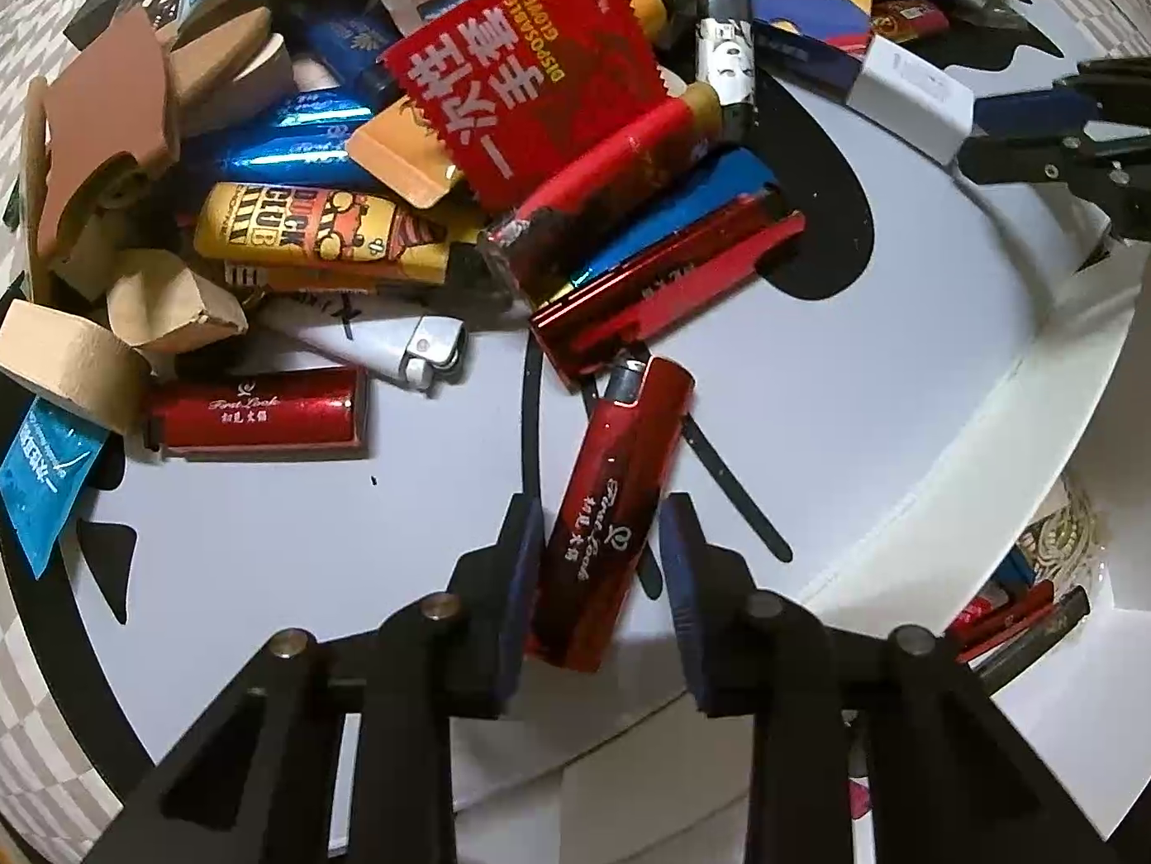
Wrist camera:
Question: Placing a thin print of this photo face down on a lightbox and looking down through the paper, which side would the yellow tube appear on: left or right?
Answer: right

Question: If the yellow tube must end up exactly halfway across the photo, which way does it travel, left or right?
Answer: right

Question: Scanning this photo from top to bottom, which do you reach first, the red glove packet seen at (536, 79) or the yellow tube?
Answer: the red glove packet

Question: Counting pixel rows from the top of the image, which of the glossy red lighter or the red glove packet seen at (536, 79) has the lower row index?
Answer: the red glove packet

